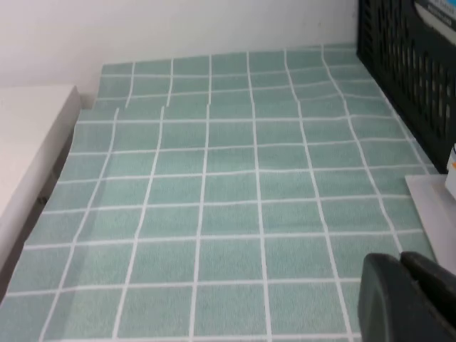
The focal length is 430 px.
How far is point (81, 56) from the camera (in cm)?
57.3
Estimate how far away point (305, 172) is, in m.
0.39
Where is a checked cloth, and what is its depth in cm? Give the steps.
Pixel: (228, 200)
Edge pixels: (53, 193), (408, 193)
Apparent span = 408 - 53 = 355 px
Physical span ≈ 30.7 cm
Distance = focal length * physical span / apparent span = 430 * 30.7 / 355 = 37.2 cm
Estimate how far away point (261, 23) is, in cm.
56.0
